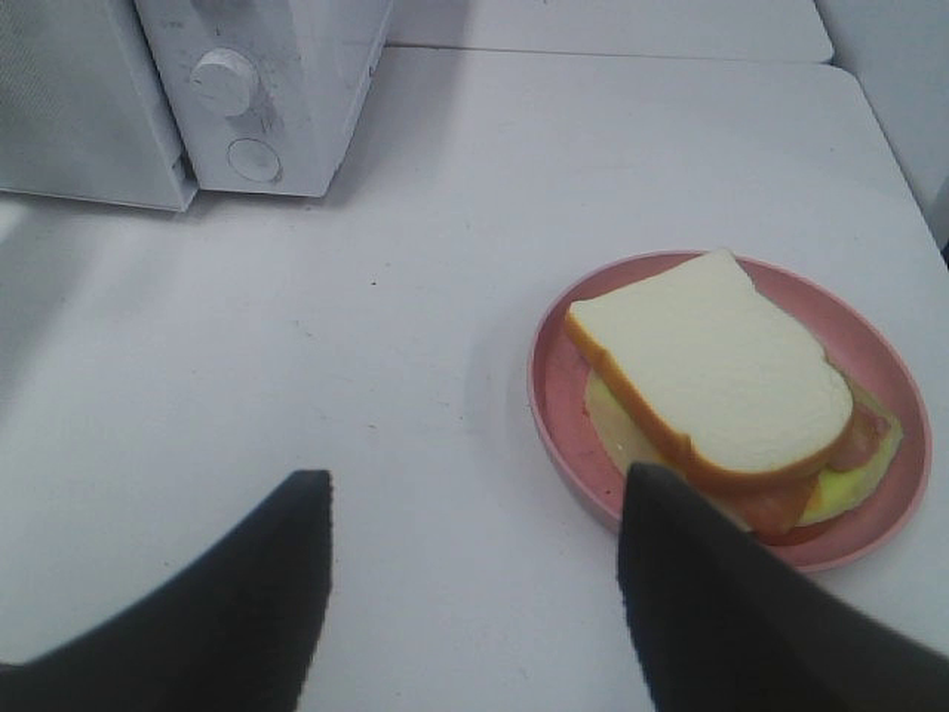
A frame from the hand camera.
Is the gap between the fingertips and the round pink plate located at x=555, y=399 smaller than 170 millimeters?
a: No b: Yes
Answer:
a
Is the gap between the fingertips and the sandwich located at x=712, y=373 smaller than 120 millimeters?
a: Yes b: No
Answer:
b
